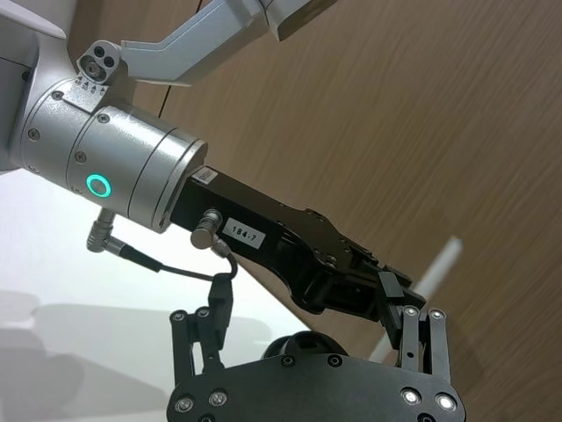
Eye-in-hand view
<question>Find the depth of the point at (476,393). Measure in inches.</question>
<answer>The camera is 14.4 inches from the point at (476,393).</answer>
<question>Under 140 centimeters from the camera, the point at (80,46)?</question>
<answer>Yes.</answer>
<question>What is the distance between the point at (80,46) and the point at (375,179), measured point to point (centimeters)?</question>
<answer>Looks like 71.4 centimeters.</answer>
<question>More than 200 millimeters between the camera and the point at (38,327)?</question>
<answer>Yes.</answer>
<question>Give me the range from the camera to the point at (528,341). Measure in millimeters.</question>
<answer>337 millimeters.</answer>
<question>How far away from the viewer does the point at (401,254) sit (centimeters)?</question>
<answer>39.7 centimeters or so.</answer>
